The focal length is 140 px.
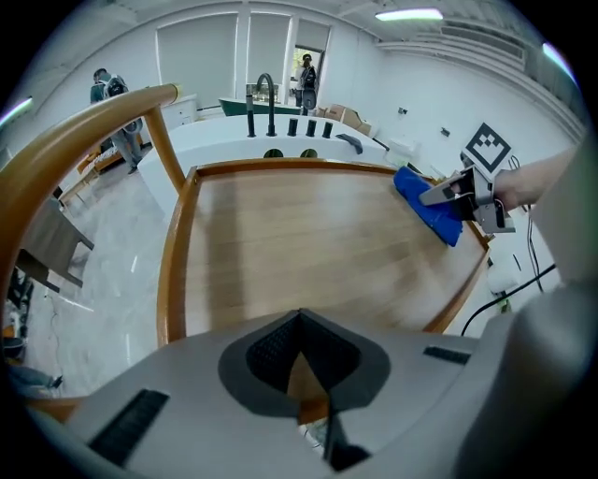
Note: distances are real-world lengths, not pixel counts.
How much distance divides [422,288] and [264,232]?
0.209m

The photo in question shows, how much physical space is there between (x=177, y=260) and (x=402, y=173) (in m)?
0.380

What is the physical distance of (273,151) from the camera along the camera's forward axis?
637mm

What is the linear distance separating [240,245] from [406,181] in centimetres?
30.9

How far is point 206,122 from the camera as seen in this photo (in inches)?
29.36

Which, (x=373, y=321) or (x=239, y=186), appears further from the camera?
(x=239, y=186)

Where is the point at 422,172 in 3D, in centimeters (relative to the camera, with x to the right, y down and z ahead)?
(256.8, -142.1, 217.9)

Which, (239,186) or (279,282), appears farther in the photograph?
(239,186)

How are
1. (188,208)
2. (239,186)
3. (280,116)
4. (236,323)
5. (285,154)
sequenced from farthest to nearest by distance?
(280,116), (285,154), (239,186), (188,208), (236,323)

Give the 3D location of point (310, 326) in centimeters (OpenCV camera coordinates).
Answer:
(0.9, 5.8, 8.9)

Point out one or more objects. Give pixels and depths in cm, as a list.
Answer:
- cloth (426, 210): 20.5 cm

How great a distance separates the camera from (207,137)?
55.2cm

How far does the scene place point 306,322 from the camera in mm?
93

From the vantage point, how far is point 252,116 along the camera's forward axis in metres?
0.490

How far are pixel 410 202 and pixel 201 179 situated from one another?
1.214ft

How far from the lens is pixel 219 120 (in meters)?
0.768

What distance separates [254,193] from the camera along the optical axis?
17.8cm

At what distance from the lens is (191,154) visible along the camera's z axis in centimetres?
49.5
